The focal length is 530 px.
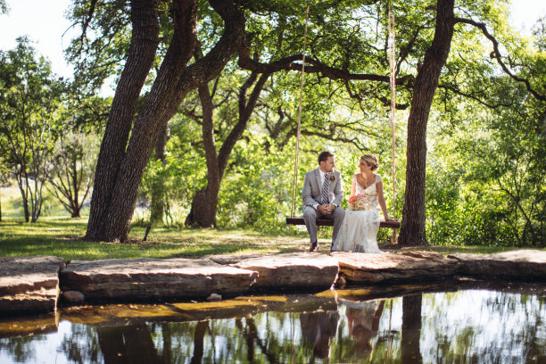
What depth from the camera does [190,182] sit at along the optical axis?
17031 mm

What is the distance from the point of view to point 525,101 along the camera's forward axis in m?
12.8

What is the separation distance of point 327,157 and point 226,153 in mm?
6922

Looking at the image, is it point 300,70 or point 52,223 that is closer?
point 300,70

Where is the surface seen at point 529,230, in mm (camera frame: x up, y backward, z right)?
(-1097, -12047, 5789)

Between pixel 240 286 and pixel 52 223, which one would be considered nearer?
pixel 240 286

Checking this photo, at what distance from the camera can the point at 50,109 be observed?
16.5 metres

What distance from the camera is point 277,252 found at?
26.9 ft

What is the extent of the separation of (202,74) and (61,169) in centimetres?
1351

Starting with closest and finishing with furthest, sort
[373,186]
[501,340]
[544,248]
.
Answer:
[501,340]
[373,186]
[544,248]

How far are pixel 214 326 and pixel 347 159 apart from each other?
12154 millimetres

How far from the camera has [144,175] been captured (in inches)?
632

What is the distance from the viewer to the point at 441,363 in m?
3.52

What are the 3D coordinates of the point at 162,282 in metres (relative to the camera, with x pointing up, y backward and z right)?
(-1.00, -5.31, -1.10)

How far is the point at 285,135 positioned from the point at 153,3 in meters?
15.1

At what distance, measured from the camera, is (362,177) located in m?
8.73

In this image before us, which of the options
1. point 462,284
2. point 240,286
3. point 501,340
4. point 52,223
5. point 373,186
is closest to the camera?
point 501,340

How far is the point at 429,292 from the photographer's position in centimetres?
627

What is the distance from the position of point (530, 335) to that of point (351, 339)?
1.53m

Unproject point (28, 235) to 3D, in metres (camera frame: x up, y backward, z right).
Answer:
(-0.99, -9.82, -4.49)

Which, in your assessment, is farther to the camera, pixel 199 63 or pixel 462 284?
pixel 199 63

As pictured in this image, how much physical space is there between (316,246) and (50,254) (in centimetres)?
394

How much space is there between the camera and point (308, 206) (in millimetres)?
8570
